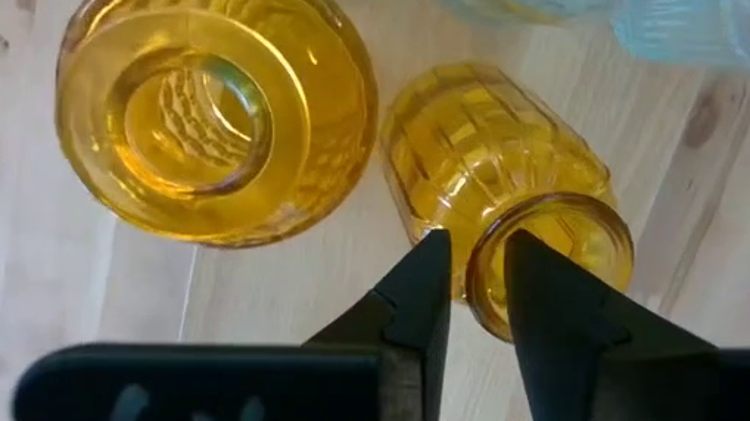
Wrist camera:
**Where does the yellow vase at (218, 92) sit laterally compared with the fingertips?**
Around 54 mm to the left.

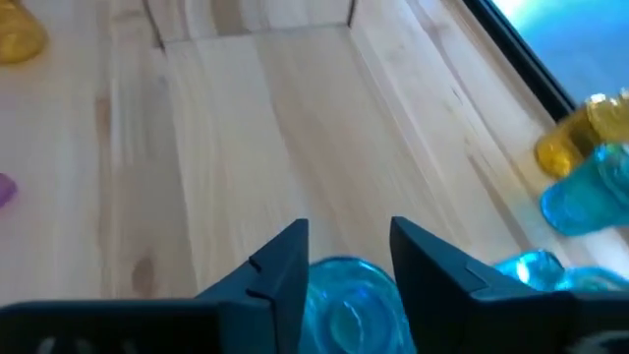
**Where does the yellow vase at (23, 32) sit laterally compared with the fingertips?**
Around 322 mm to the left.

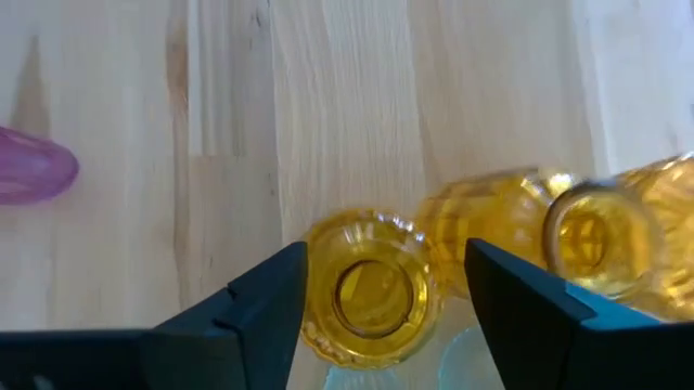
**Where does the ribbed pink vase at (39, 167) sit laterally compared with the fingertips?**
Around 203 mm to the left.

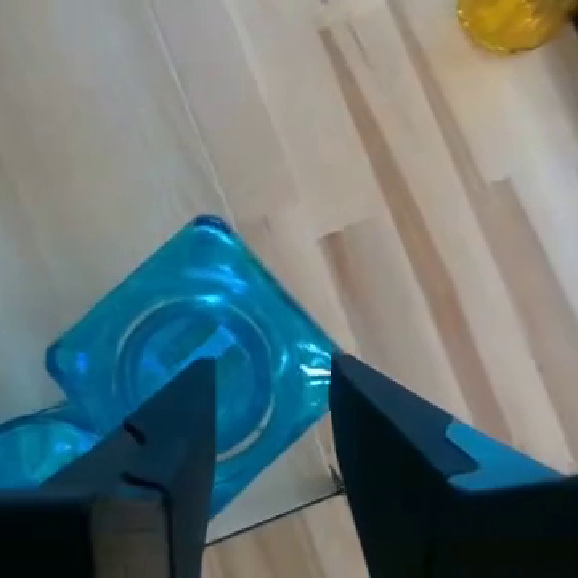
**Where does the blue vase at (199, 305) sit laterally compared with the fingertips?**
Around 17 mm to the left.

